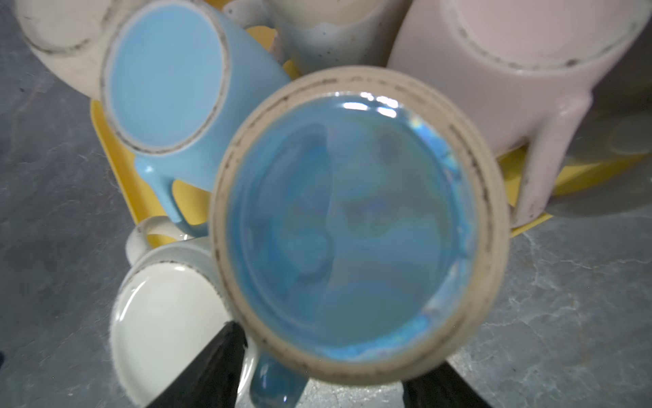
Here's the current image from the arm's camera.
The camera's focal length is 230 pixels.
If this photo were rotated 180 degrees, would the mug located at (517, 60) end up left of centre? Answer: yes
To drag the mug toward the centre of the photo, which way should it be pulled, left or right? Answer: left
